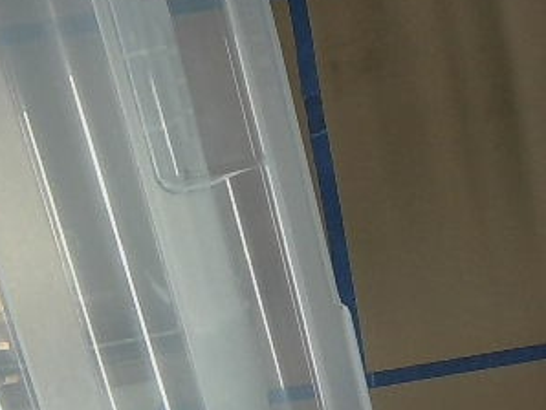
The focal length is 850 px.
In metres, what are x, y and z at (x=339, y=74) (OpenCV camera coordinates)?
(0.037, -0.073, 0.470)

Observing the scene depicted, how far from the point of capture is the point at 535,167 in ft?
1.579

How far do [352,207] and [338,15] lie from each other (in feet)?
0.359

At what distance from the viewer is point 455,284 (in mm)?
499

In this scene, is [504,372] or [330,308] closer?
[330,308]

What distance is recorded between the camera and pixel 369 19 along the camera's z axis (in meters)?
0.463

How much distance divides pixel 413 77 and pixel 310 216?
18.9cm

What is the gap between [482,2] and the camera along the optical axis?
459mm

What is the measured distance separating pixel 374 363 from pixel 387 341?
16 millimetres

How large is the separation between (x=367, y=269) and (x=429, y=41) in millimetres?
137

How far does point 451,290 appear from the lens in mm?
500

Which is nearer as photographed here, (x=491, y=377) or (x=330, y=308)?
(x=330, y=308)

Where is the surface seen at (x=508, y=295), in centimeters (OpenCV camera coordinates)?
(13.9, 5.4, 50.0)

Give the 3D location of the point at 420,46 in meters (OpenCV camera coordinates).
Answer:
(0.082, -0.088, 0.466)

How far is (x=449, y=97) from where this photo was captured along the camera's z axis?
47.3cm

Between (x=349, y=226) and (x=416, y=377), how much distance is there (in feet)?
0.340

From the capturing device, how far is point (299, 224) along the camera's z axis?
309mm

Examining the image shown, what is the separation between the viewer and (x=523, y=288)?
1.637ft

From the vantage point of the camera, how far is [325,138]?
47.9 centimetres

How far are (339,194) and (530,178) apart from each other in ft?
0.361
